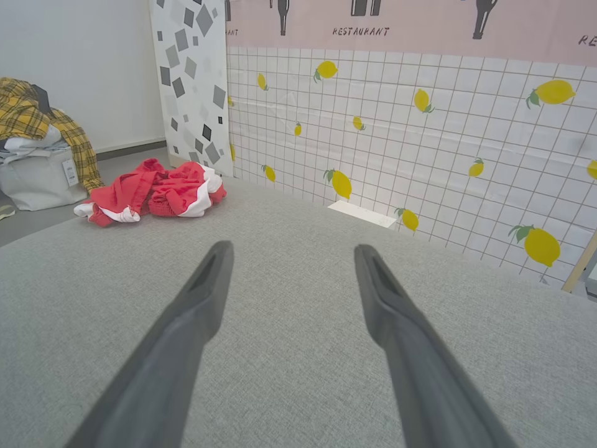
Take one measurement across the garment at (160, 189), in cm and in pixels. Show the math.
True size ≈ 19.1 cm
Opposite edges: (91, 196), (221, 183)
Apparent size = sqrt((221 - 91)^2 + (196 - 183)^2) = 131 px
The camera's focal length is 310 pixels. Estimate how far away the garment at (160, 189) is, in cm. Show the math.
Distance = focal length * true size / apparent size = 310 * 19.1 / 131 = 45.2 cm
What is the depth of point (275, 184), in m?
1.254
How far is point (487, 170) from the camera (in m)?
0.770
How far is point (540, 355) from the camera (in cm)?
27.0
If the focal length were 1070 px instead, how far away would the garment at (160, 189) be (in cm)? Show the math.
Distance = focal length * true size / apparent size = 1070 * 19.1 / 131 = 156.0 cm
